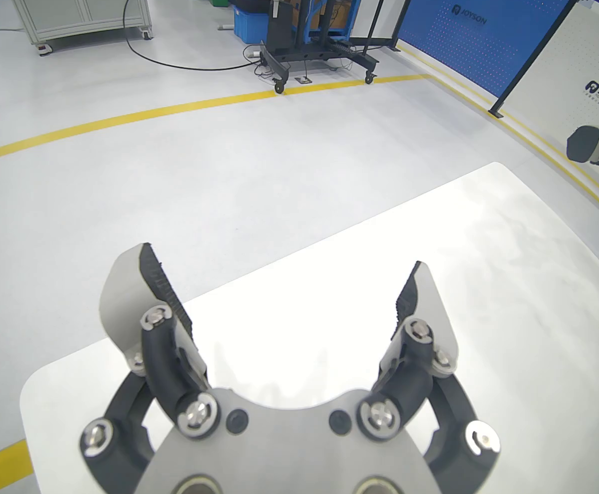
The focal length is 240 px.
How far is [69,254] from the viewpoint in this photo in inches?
34.61

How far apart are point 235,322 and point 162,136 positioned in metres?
1.483

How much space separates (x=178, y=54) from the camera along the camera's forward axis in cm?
196.5

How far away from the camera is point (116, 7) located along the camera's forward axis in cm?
180.1

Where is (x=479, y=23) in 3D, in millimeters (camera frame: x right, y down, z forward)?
(1784, -2209, 2225)

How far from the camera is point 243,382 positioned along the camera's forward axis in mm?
247

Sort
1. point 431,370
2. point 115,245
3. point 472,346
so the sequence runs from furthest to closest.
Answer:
point 115,245
point 472,346
point 431,370

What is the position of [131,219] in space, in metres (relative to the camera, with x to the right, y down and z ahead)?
(-0.741, -0.121, 1.016)

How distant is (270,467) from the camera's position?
0.155ft

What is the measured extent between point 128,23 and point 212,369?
10.104 ft

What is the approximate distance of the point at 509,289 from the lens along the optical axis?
404mm

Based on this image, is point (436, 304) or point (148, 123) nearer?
point (436, 304)

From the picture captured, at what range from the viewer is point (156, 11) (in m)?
2.529

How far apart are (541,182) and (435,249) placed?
232.6 cm

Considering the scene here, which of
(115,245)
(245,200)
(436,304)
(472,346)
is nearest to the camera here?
(436,304)

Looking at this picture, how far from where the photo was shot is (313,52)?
6.554 feet

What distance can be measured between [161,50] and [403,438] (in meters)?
2.858

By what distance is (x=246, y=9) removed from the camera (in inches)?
84.21

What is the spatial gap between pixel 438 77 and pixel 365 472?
3693mm

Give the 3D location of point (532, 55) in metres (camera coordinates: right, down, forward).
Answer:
(2.120, -1.743, 2.016)

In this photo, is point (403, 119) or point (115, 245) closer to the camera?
point (115, 245)

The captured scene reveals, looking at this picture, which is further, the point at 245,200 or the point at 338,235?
the point at 245,200

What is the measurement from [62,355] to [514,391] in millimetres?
1146
